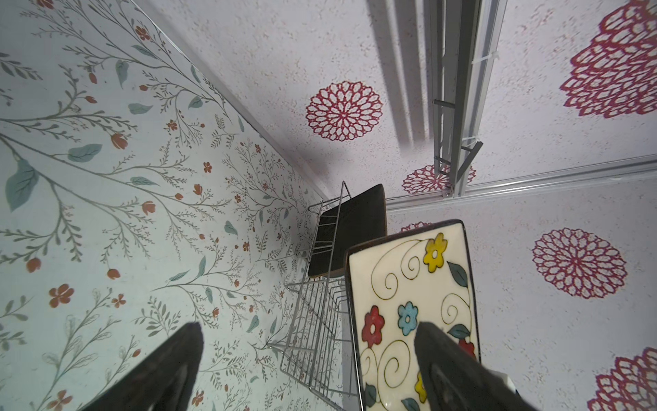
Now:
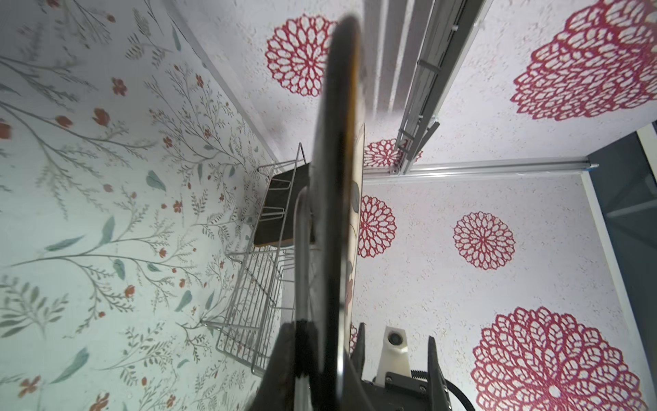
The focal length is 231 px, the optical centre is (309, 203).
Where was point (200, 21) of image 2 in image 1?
[256, 106]
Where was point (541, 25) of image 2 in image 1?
[570, 35]
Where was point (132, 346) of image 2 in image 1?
[218, 356]
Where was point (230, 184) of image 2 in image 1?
[285, 224]
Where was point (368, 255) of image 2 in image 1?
hidden
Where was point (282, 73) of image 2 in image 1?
[321, 127]
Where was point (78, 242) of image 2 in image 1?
[185, 275]
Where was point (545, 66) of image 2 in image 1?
[594, 67]
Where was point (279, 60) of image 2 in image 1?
[317, 118]
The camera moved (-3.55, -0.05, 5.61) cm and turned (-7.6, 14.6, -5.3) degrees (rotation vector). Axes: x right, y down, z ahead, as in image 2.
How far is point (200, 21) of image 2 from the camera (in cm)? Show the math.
Same point in image 1: (256, 106)
Lens distortion: small, but non-square pixels can throw off triangulation
Depth ≈ 37.1 cm
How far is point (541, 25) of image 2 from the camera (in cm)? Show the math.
Same point in image 1: (570, 35)
Lens distortion: small, but non-square pixels can throw off triangulation
Depth ≈ 35.4 cm
